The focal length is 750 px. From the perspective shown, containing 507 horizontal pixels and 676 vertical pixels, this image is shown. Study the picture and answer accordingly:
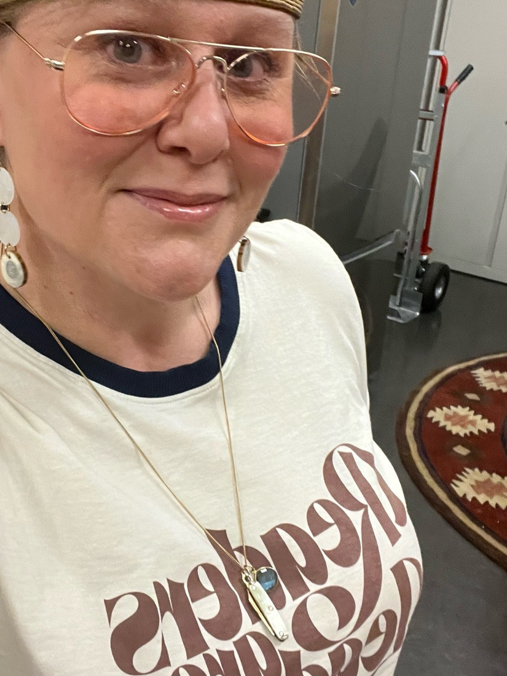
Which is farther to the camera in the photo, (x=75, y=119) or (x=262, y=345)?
(x=262, y=345)

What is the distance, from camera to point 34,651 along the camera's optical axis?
0.54 metres

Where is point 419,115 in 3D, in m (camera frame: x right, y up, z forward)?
(0.73, 0.99, 3.35)

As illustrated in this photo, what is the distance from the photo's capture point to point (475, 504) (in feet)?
8.67

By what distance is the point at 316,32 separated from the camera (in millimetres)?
2576

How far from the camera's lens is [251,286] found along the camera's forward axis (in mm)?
855

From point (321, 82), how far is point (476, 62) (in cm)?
401

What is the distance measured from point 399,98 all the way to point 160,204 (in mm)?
2691

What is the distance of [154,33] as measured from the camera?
0.55m

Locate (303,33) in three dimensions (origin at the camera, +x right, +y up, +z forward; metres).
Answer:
(0.17, 1.07, 2.63)

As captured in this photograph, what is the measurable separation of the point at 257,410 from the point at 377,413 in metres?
2.45

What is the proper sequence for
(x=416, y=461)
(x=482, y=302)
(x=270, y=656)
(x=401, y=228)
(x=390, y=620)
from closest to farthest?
(x=270, y=656) → (x=390, y=620) → (x=416, y=461) → (x=401, y=228) → (x=482, y=302)

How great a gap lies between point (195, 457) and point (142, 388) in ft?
0.26

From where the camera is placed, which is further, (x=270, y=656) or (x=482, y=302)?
(x=482, y=302)

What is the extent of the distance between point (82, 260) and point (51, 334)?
0.22ft

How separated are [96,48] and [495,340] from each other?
3.63m

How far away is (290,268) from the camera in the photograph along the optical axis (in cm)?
91

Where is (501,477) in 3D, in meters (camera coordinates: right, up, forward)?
(0.91, -0.52, 2.81)

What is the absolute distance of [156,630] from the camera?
588 mm

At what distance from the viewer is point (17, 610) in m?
0.54

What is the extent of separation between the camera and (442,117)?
4.00m

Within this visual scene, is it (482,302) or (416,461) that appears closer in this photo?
(416,461)

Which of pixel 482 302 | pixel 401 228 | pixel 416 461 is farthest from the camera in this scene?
pixel 482 302
